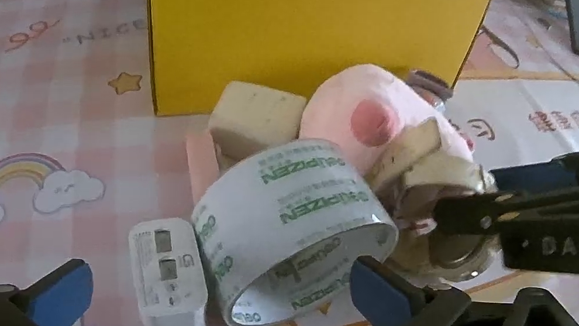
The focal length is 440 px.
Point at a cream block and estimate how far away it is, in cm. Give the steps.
Location: (258, 117)
Opposite edges: (210, 133), (299, 95)
Apparent size = √((299 − 210)² + (133 − 95)²) = 97 px
True size ≈ 6.1 cm
Distance = focal length × true size ÷ apparent size = 440 × 6.1 ÷ 97 = 27.7 cm
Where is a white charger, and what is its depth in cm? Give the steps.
Location: (167, 287)
Opposite edges: (135, 291), (205, 278)
Apparent size = √((205 − 135)² + (291 − 278)²) = 71 px
True size ≈ 2.8 cm
Distance = focal length × true size ÷ apparent size = 440 × 2.8 ÷ 71 = 17.4 cm
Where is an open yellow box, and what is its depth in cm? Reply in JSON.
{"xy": [310, 11], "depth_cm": 25.0}
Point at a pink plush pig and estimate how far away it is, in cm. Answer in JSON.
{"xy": [381, 111], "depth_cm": 19.5}
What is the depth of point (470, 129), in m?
0.313
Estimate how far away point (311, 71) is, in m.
0.287
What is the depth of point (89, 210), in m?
0.243
